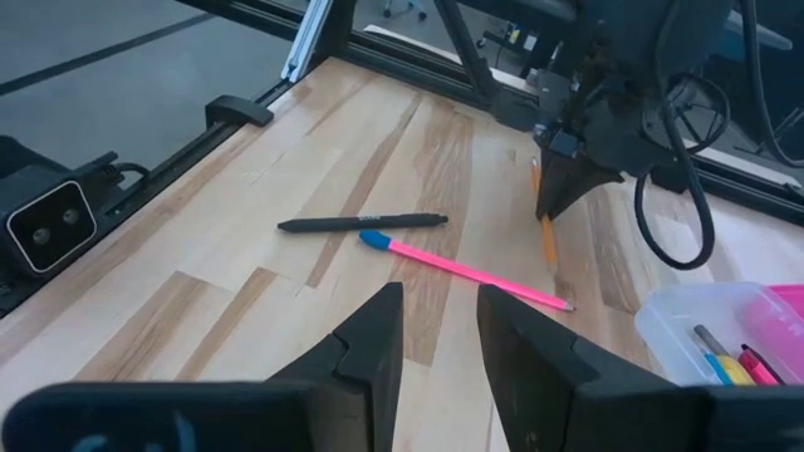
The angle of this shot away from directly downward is 49 deg.
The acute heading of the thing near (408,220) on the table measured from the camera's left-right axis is 18 deg.
